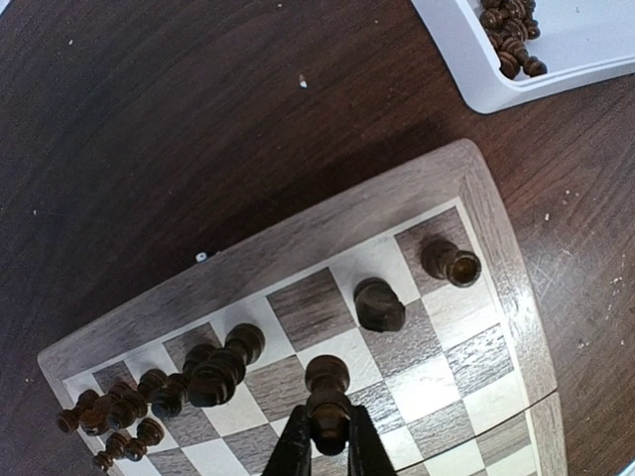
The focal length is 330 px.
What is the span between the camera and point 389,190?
0.137 metres

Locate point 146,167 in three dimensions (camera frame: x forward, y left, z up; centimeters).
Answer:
(16.4, 10.1, 4.5)

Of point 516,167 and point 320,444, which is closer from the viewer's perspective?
point 320,444

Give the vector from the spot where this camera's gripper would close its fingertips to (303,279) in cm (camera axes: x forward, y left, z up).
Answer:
(5.0, 1.1, 4.0)

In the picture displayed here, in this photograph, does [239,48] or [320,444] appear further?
[239,48]

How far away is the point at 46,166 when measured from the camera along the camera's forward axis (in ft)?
0.546

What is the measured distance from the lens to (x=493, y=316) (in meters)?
0.141

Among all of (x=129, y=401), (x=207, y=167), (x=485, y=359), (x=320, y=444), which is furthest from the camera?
(x=207, y=167)

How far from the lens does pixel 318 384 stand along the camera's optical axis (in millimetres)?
107

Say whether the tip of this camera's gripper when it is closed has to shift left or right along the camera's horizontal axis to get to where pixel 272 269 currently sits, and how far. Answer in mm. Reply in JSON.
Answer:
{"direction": "left", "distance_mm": 25}

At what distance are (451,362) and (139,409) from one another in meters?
0.147

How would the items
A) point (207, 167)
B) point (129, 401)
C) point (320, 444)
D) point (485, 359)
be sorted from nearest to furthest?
point (320, 444) < point (129, 401) < point (485, 359) < point (207, 167)

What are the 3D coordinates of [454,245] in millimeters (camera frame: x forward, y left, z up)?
(134, -54, 1)

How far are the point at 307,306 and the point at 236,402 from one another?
0.063 meters

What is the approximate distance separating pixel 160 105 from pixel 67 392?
187mm

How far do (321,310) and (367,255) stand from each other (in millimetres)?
31

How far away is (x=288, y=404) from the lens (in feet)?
0.489

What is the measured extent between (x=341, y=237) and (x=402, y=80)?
0.090 metres

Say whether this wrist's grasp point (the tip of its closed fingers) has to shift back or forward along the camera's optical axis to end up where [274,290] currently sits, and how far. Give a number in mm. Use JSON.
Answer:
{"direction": "forward", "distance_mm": 51}

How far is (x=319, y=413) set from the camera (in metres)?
0.086

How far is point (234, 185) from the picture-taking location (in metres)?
0.164

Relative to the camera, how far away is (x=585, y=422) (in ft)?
0.565

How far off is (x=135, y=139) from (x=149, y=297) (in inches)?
3.56

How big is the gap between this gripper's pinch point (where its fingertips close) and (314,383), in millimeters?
18

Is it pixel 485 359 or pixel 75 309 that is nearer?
pixel 485 359

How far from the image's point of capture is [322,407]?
88 millimetres

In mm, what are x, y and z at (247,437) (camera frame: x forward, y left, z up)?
(152, 41, -99)
